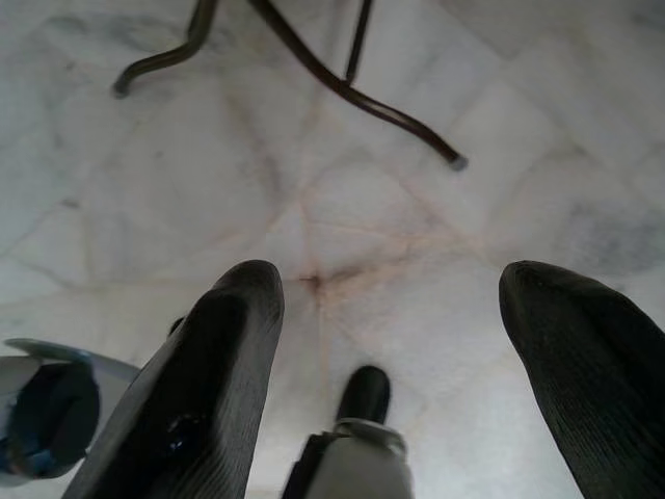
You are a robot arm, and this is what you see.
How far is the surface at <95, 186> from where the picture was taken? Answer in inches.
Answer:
32.3 inches
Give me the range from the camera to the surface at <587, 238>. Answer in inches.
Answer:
26.6 inches
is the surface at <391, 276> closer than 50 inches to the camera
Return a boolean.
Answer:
True
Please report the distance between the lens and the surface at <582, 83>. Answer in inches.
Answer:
32.8 inches
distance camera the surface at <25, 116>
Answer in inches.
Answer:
33.5 inches
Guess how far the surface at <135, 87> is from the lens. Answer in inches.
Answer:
33.4 inches
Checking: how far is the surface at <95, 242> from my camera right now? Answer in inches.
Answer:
31.0 inches
